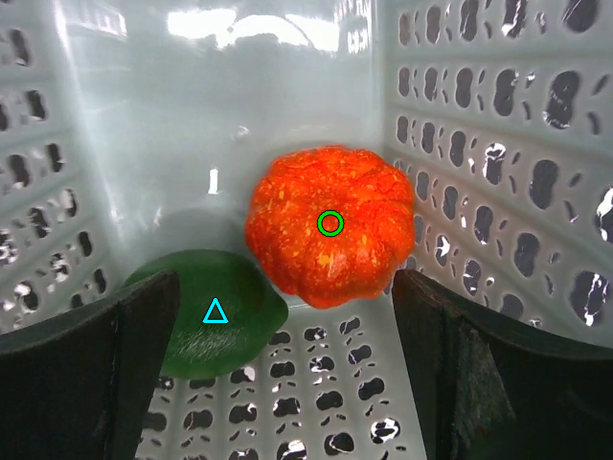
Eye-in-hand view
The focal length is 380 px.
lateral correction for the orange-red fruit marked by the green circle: Right 19 millimetres.
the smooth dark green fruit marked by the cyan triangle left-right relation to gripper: Left.
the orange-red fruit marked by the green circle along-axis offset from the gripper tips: 23 millimetres.
